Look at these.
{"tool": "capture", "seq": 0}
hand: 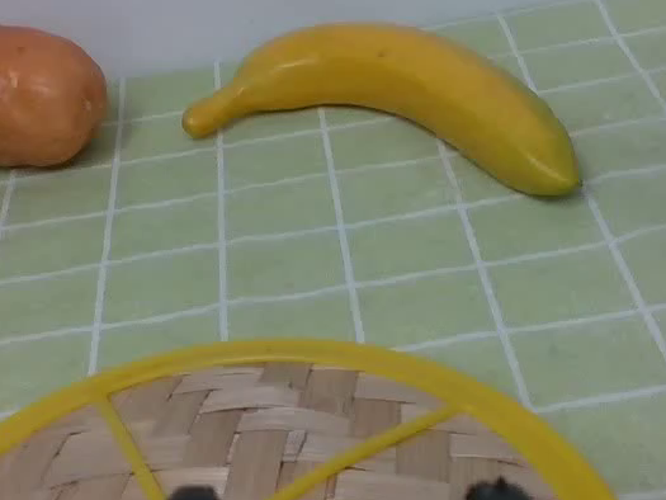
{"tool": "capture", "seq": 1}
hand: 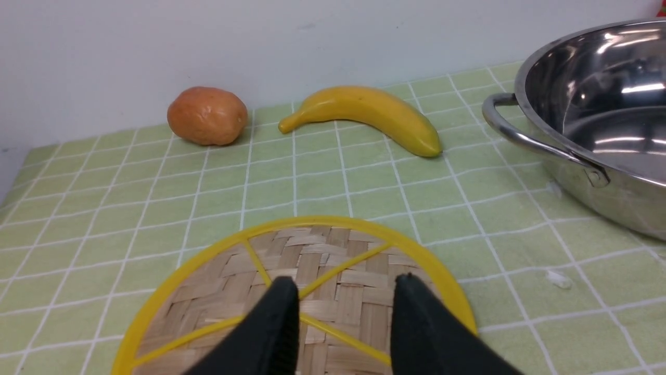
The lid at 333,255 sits 32.0 cm from the camera.
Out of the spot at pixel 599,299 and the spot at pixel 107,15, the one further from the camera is the spot at pixel 107,15.
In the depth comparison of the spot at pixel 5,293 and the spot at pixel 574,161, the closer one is the spot at pixel 574,161.
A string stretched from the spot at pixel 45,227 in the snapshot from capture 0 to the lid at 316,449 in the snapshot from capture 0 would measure 20.0 cm.
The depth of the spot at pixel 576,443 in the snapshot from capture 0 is 33.0 cm.
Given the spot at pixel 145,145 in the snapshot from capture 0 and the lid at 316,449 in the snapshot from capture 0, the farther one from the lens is the spot at pixel 145,145 in the snapshot from capture 0.
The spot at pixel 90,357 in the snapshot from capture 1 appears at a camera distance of 30.7 cm.
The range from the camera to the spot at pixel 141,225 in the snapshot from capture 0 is 45.8 cm.
